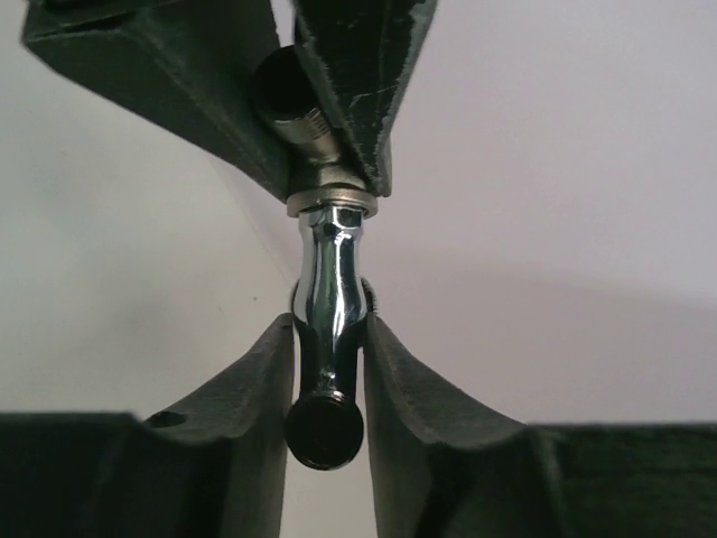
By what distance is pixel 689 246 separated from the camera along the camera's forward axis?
618 mm

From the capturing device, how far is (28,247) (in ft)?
1.19

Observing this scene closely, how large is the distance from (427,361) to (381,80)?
67.7 centimetres

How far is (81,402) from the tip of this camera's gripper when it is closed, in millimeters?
283

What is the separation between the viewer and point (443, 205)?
2.185 feet

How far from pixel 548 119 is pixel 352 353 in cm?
56.9

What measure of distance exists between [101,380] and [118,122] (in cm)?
31.6

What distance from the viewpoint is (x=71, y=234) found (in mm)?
404

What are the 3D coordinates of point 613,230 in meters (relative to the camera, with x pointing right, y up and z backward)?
(0.325, 0.049, -0.632)

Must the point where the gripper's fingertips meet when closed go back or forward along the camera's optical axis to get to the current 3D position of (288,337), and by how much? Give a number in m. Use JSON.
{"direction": "back", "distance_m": 0.027}

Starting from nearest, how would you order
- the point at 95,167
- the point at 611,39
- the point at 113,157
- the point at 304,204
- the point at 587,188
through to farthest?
the point at 304,204, the point at 95,167, the point at 113,157, the point at 611,39, the point at 587,188

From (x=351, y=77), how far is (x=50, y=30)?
1.91 inches

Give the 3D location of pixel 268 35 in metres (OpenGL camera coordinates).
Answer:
(-0.022, 0.057, -0.117)

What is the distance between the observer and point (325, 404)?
0.396 ft

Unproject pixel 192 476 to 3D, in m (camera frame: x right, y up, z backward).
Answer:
(-0.017, -0.021, -0.047)

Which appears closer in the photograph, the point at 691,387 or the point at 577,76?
the point at 577,76

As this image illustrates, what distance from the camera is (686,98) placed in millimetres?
565

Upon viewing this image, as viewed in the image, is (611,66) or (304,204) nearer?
(304,204)

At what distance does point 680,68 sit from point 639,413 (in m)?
0.45

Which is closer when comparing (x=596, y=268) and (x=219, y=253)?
(x=219, y=253)

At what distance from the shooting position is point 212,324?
0.51 m

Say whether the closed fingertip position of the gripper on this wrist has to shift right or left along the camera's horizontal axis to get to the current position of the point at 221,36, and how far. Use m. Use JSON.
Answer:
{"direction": "left", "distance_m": 0.018}

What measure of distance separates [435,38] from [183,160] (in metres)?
0.36

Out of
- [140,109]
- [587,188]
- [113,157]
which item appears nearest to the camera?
[140,109]

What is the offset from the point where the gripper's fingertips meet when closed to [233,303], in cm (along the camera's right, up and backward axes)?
(-13.9, -2.4, -41.6)

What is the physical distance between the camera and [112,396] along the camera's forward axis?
0.36 metres

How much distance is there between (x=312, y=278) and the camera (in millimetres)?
131
